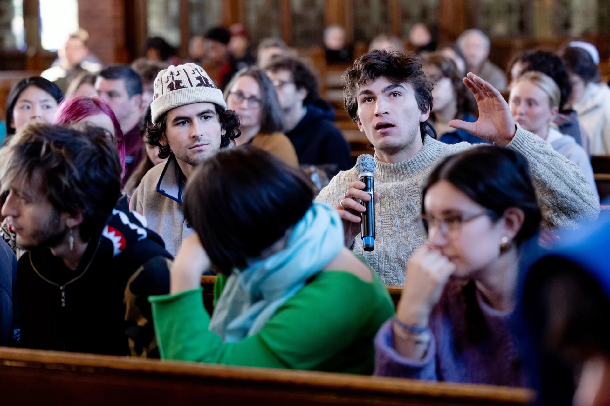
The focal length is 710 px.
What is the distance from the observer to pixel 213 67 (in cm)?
825

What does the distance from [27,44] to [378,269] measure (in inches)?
417

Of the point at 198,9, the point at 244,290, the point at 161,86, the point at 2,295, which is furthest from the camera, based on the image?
the point at 198,9

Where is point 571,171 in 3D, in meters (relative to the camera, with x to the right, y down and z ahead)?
(0.80, -0.10, 2.14)

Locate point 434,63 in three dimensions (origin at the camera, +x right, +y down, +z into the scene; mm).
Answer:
(772, -834, 4215)

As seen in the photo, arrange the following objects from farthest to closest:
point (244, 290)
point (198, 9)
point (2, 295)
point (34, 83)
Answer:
point (198, 9) → point (34, 83) → point (2, 295) → point (244, 290)

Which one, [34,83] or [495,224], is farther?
[34,83]

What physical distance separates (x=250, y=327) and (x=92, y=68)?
7.42 meters

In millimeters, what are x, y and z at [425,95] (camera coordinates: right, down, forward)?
(404, -362, 2371)

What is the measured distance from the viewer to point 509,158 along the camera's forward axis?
140cm

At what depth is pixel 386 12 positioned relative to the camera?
1048cm

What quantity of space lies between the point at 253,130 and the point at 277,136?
0.20 m

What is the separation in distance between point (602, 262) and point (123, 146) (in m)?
2.11

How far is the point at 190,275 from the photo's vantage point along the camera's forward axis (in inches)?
57.6

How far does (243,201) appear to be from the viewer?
4.50ft

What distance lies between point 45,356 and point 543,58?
3.33m

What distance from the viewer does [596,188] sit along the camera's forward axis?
3.49m

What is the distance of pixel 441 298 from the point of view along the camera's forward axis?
1491 millimetres

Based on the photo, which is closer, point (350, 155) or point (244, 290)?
point (244, 290)

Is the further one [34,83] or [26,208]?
[34,83]

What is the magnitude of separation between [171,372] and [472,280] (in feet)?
2.05

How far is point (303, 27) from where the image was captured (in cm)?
1078

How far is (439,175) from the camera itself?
1.41 metres
